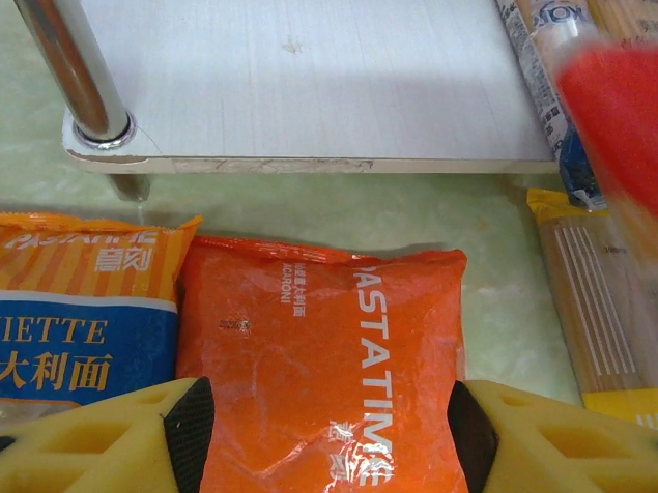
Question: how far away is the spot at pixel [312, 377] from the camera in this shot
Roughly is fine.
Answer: approximately 8 inches

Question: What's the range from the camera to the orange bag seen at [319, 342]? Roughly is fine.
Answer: approximately 8 inches

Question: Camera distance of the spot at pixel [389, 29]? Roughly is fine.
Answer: approximately 12 inches

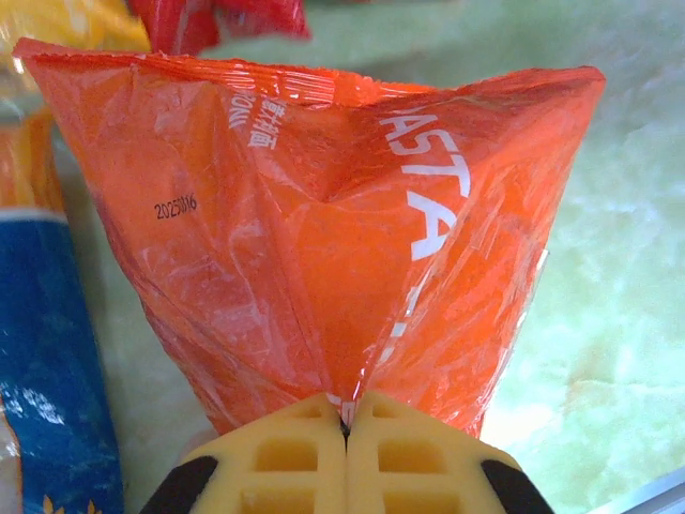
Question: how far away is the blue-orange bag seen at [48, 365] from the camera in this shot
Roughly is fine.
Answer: approximately 7 inches

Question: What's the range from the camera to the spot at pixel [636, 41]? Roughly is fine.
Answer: approximately 12 inches

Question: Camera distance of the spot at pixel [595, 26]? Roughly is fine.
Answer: approximately 12 inches

